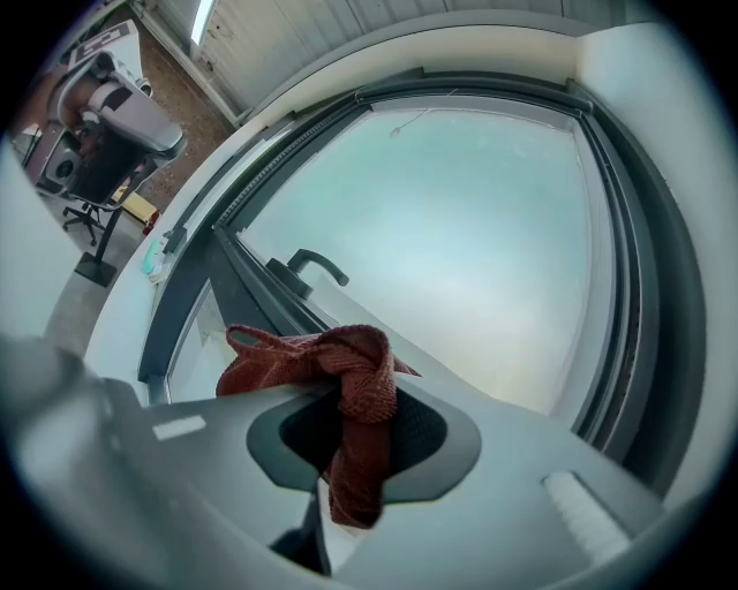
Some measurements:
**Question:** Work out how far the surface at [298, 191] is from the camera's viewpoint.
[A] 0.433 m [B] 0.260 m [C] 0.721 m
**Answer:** A

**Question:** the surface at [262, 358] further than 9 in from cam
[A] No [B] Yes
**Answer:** A

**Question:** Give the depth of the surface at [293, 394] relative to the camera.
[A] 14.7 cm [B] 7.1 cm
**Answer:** B

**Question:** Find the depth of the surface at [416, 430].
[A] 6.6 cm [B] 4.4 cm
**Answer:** A

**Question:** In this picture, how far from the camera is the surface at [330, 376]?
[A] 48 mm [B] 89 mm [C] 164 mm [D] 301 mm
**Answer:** B

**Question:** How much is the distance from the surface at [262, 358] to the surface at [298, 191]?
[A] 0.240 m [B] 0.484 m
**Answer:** B

